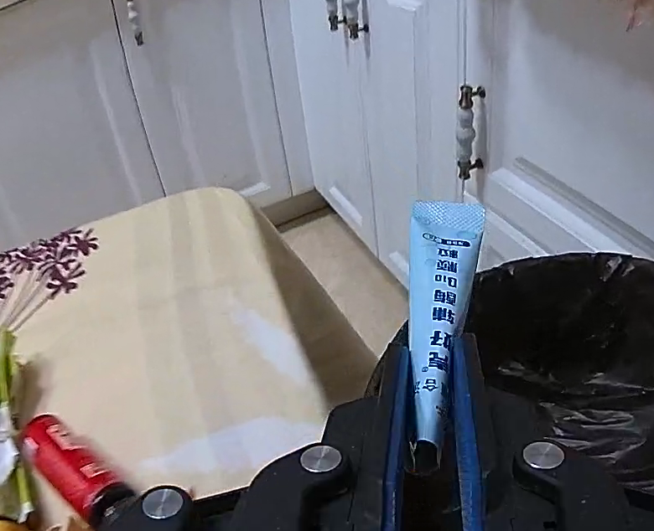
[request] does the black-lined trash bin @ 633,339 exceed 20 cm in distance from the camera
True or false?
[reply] True.
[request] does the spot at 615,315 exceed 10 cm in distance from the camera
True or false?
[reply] True.
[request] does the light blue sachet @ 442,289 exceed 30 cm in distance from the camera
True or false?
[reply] False.
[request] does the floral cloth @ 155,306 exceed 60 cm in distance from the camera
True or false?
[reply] False.
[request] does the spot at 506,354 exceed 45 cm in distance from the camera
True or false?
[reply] False.
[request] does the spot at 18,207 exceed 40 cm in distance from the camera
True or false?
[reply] True.
